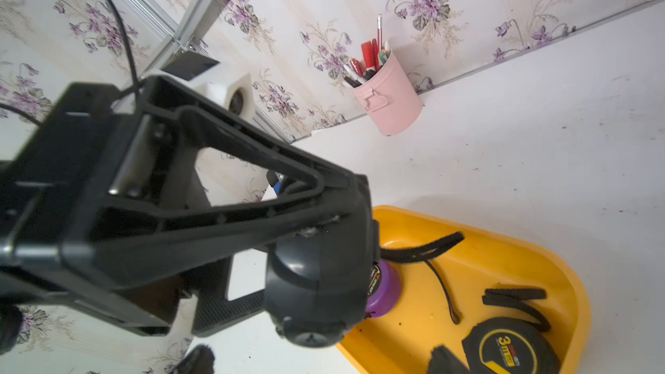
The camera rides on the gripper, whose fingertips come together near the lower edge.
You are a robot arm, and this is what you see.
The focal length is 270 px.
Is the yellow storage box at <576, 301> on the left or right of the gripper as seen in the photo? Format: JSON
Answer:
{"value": "right"}
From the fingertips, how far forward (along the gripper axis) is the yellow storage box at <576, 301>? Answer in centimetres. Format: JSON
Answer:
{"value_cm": 7.7}
